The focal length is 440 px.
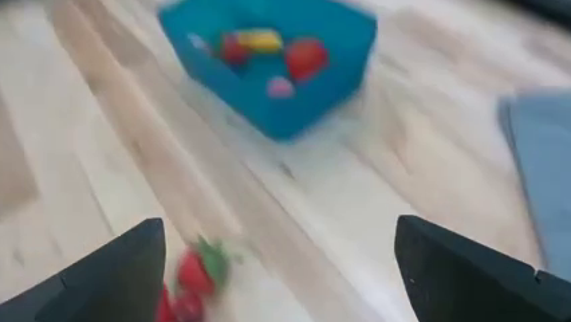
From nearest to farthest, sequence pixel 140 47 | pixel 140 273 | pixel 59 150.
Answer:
1. pixel 140 273
2. pixel 59 150
3. pixel 140 47

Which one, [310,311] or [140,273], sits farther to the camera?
[310,311]

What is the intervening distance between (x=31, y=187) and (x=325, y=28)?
31.5 centimetres

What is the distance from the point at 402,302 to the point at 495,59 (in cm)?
25.6

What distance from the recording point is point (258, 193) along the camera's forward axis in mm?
356

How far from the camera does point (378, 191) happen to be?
0.348 metres

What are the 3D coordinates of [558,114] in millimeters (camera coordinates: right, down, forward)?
(213, -36, 363)

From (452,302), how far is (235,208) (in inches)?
10.73

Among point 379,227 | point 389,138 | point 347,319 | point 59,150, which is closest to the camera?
point 347,319

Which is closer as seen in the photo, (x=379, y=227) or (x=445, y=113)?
(x=379, y=227)

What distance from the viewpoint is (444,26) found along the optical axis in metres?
0.461

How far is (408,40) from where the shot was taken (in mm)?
452

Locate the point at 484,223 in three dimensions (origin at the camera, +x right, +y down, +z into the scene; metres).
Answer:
(0.140, 0.044, 0.324)

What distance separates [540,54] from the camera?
42.3 centimetres

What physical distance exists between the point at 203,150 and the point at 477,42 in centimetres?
28.6

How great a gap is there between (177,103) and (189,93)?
1.8 centimetres

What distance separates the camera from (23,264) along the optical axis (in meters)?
0.331

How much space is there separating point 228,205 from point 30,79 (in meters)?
0.311

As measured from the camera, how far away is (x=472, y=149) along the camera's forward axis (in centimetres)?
36.4

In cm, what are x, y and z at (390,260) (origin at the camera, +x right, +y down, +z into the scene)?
(7.2, 7.0, 31.3)

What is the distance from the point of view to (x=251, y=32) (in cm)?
46.6

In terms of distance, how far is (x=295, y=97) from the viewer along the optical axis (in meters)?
0.343

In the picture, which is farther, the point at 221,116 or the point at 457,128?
the point at 221,116
